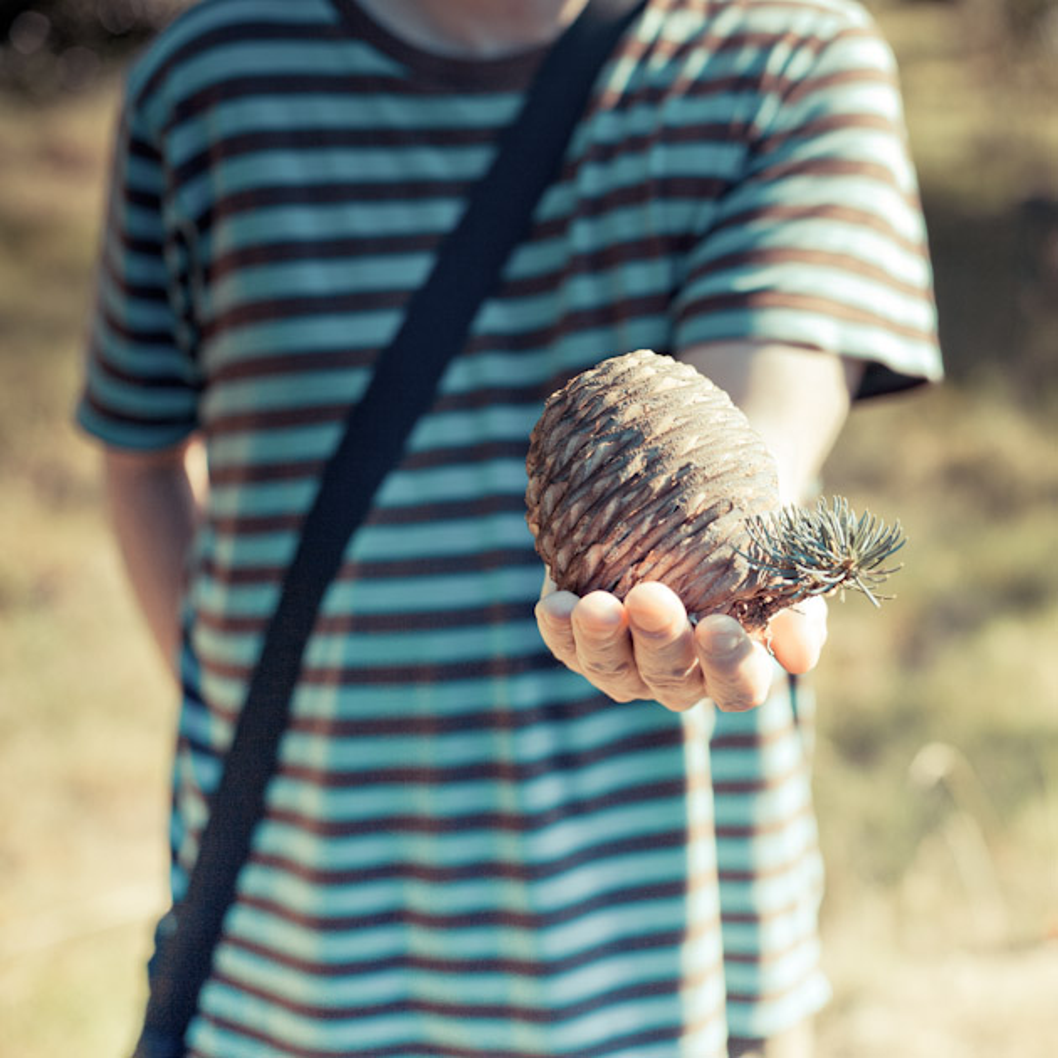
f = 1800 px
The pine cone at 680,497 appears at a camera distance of 0.686 metres.
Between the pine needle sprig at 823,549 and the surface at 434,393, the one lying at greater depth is the surface at 434,393.
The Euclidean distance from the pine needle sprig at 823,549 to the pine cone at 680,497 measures 0.059 metres.
